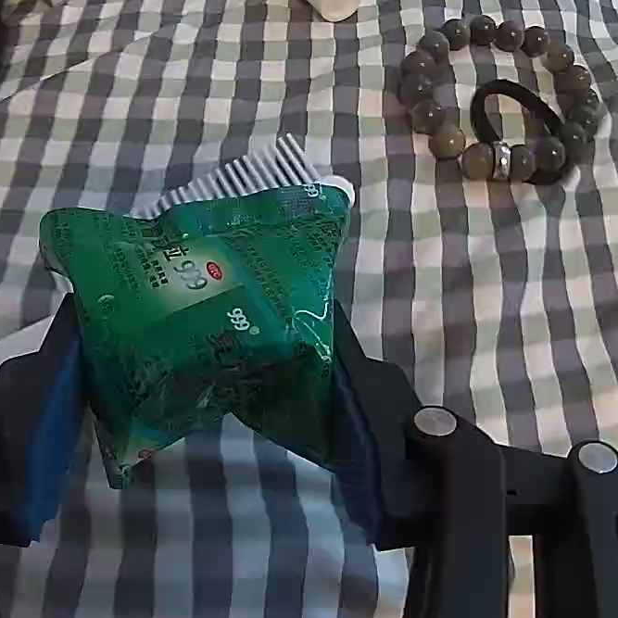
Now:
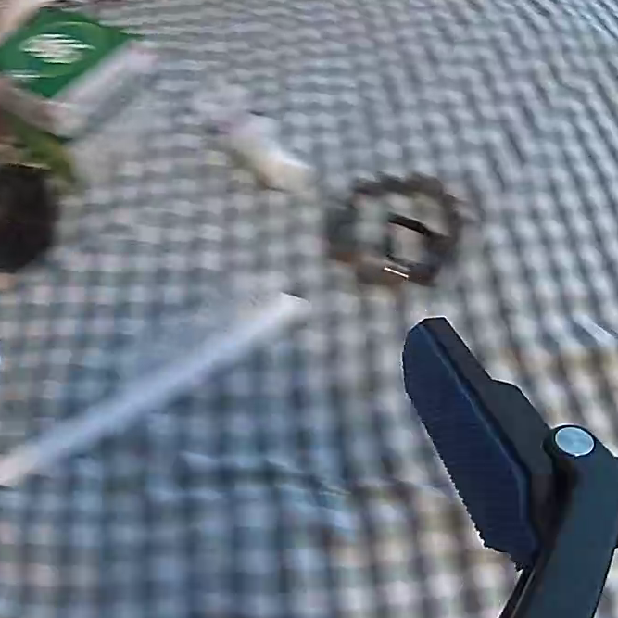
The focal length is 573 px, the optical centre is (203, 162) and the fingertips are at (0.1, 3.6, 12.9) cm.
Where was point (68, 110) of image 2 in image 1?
out of view
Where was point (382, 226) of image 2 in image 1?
[478, 91]
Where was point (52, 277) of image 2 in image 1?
out of view
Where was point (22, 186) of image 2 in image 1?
out of view
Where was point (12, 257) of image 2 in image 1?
out of view
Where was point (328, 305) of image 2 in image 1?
[394, 199]
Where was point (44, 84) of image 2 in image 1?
out of view
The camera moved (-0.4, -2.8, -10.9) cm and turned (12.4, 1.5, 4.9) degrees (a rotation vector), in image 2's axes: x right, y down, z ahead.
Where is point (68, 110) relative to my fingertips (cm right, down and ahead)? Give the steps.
Same point in image 1: out of view, so can't triangulate
Depth: about 32.4 cm
Right of the camera: about -7.9 cm
Down from the camera: about -3.0 cm
From the fingertips = (right, down, depth) - fingertips = (-7.9, -3.0, 32.4) - (0.1, 3.6, 12.9) = (-8.0, -6.6, 19.5) cm
Between the fingers? no
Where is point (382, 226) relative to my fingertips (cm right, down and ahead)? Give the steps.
Same point in image 1: (478, 91)
Lens distortion: too large to triangulate
Depth: about 30.4 cm
Right of the camera: about 9.9 cm
Down from the camera: about 3.5 cm
From the fingertips = (right, down, depth) - fingertips = (9.9, 3.5, 30.4) - (0.1, 3.6, 12.9) = (9.8, -0.1, 17.5) cm
Between the fingers? no
